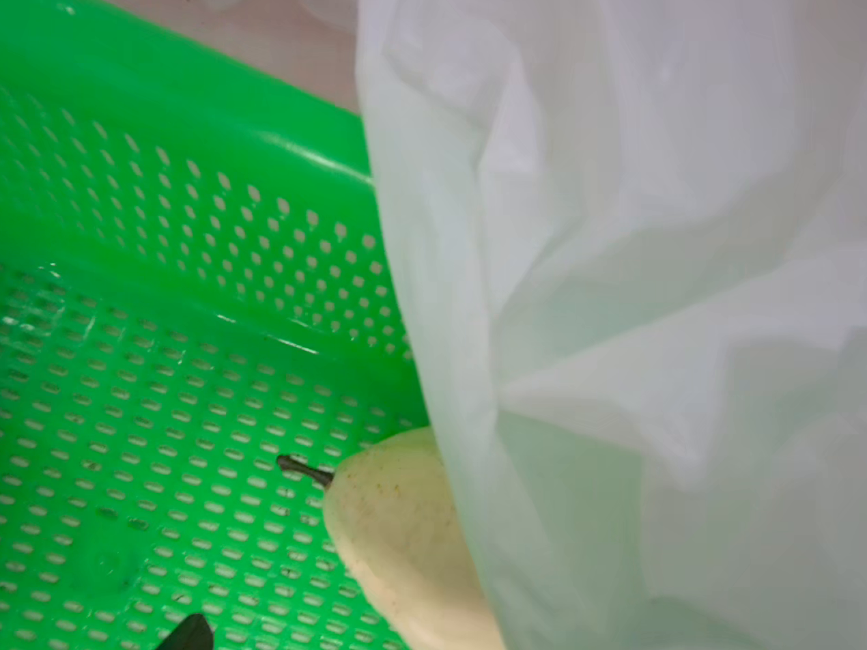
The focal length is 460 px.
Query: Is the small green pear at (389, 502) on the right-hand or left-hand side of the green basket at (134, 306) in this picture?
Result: Right.
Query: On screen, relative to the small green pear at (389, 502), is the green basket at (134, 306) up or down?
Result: Up.
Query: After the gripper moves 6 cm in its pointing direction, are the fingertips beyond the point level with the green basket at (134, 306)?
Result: No.
